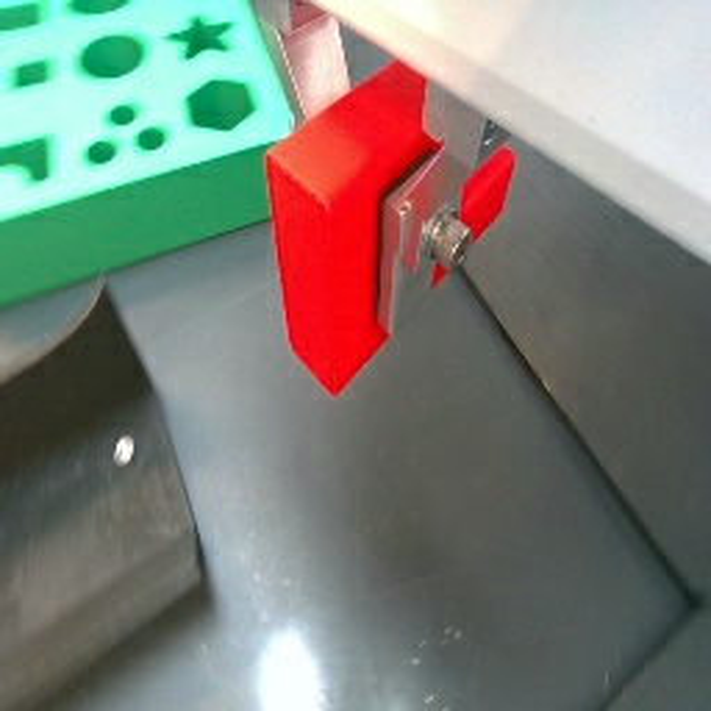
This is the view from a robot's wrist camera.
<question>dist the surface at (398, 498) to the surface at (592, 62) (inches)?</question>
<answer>7.7 in</answer>
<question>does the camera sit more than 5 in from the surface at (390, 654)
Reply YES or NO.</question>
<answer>YES</answer>
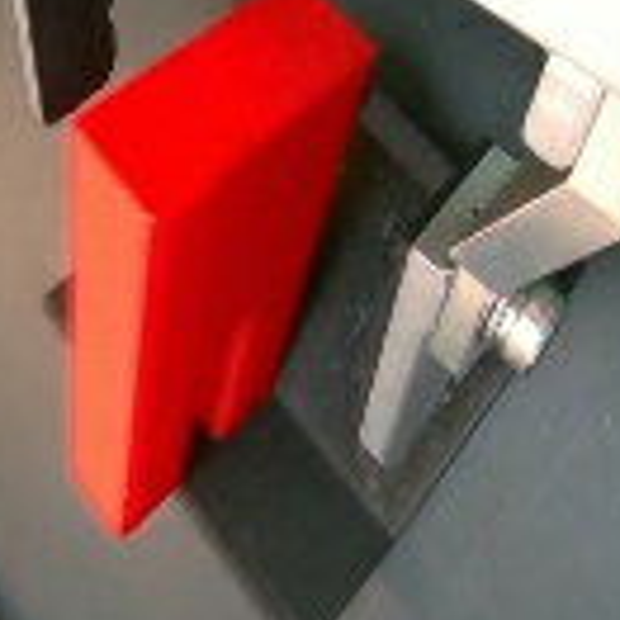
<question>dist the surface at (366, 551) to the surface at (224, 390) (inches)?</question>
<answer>2.2 in</answer>
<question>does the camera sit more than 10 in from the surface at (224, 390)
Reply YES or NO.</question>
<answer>NO</answer>
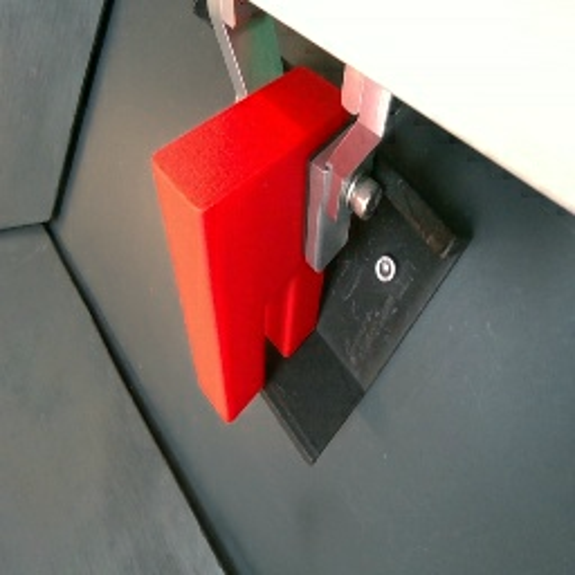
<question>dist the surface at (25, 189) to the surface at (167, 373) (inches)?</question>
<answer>7.8 in</answer>
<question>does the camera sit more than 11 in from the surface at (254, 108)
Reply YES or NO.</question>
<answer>NO</answer>
